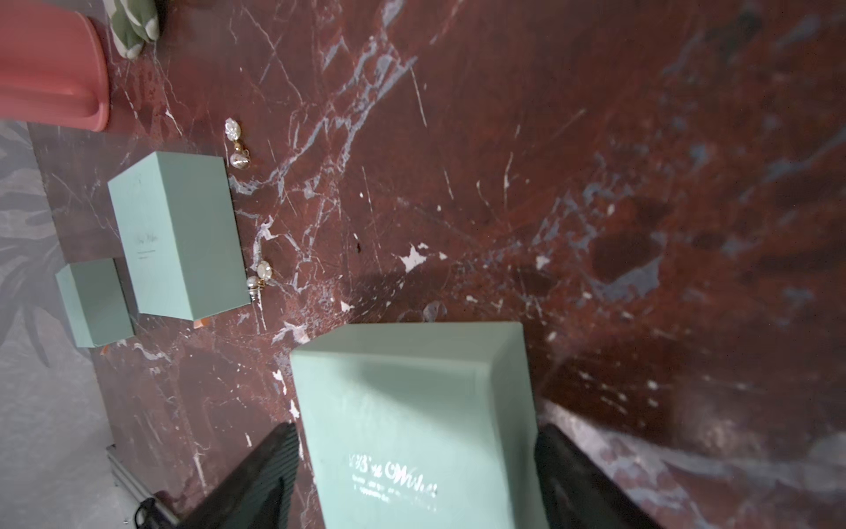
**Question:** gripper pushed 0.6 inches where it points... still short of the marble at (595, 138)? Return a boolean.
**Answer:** true

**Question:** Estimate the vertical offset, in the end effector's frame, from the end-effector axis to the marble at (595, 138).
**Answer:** up: 3.1 inches

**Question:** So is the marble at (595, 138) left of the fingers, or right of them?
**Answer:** right

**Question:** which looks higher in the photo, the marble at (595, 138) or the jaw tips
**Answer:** the marble at (595, 138)

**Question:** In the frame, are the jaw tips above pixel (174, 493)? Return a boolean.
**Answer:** true

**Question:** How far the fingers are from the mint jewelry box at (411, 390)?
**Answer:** 0.6 inches

